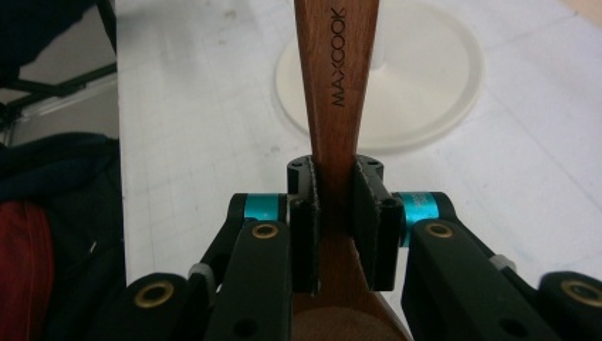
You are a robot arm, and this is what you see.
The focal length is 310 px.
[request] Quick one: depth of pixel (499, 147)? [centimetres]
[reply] 25.9 cm
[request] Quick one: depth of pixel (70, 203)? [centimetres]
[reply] 43.1 cm
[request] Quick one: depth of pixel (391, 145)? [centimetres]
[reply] 25.9 cm
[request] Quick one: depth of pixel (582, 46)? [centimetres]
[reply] 28.2 cm
